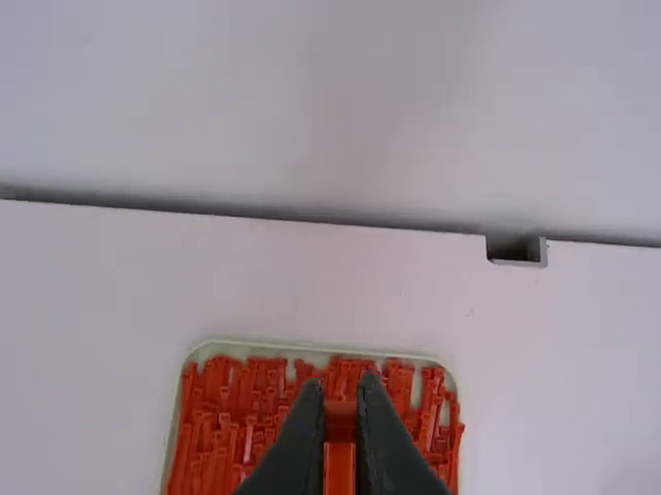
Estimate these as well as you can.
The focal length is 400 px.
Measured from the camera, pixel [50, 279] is 0.407 m away.
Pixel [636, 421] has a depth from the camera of 0.388 m.
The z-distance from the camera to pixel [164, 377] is 0.382 m.
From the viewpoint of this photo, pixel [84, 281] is 0.408 m away.
